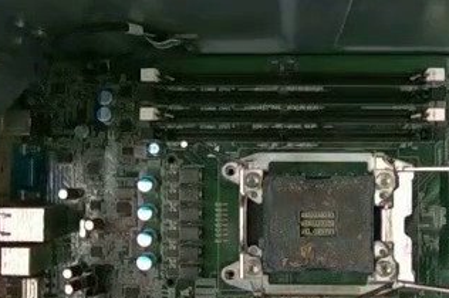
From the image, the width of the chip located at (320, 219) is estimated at 2.3 inches.
